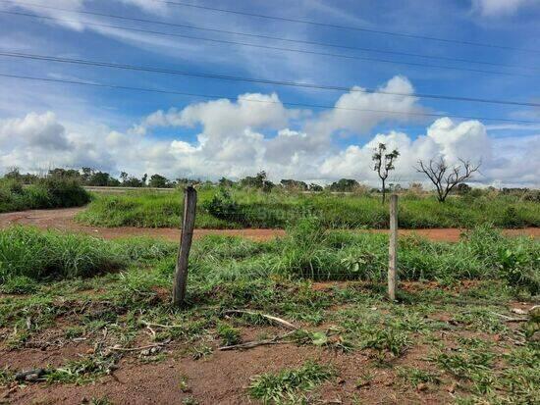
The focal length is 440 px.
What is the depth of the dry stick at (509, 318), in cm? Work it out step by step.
Edge pixels: (491, 313), (528, 319)
Real size ≈ 39.6 cm
Apparent size = √((528 − 491)² + (319 − 313)²) = 37 px
Distance from the camera = focal length × real size / apparent size = 440 × 39.6 / 37 = 470.9 cm
